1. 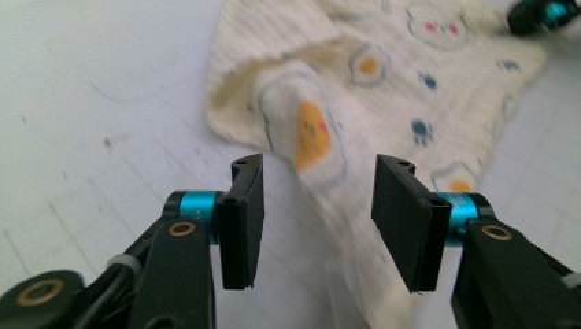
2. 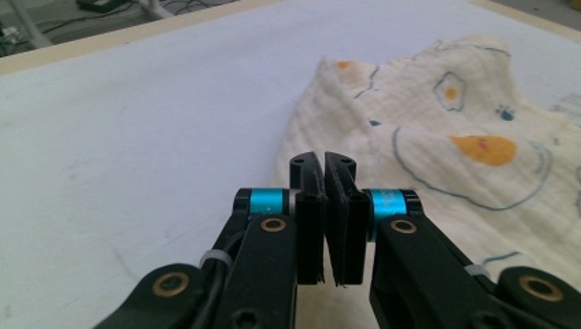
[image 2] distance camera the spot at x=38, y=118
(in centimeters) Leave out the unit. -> 19.9
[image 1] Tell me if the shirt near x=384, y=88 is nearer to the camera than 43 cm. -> Yes.
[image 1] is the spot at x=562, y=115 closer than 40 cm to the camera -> Yes.
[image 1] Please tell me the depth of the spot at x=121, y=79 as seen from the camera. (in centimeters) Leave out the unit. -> 20.3
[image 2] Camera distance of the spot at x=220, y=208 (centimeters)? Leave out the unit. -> 16.2
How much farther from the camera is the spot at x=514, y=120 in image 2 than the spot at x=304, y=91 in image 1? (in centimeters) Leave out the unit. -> 6.8
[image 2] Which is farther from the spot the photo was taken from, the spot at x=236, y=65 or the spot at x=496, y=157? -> spot at x=236, y=65
